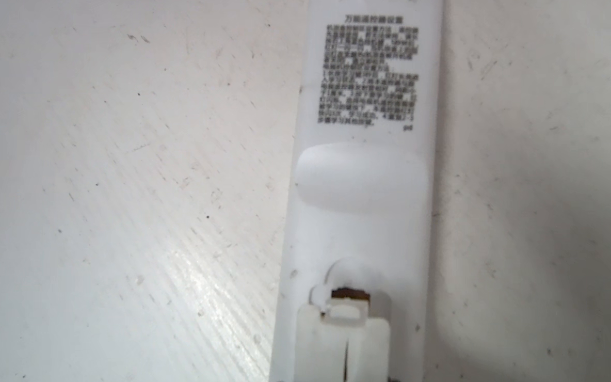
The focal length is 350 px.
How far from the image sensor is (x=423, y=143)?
0.109m

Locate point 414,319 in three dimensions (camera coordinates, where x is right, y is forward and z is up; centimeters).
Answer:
(3.3, 10.2, -3.7)

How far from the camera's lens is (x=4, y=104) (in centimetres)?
15.5

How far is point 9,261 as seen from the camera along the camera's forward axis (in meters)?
0.144

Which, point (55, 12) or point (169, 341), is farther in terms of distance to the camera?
point (55, 12)

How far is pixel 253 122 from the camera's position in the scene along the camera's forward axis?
13.7 cm

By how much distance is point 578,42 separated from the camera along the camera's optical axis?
0.122 metres

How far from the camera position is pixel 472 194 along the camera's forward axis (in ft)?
0.396

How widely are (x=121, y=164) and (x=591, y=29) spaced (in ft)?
0.607

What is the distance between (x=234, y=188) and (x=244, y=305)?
0.040 m

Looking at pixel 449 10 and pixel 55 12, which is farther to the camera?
pixel 55 12

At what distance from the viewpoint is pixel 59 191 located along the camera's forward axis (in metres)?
0.145

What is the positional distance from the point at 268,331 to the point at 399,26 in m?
0.108

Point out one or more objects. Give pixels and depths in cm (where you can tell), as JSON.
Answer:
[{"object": "remote control", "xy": [371, 73], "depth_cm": 11.4}, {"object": "brown-orange glint", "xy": [350, 293]}, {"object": "white battery cover", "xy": [326, 367], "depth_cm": 8.6}]

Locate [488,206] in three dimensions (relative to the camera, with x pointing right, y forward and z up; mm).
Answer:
(66, 119, -5)

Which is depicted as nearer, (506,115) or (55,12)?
(506,115)

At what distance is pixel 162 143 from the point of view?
14.1 centimetres
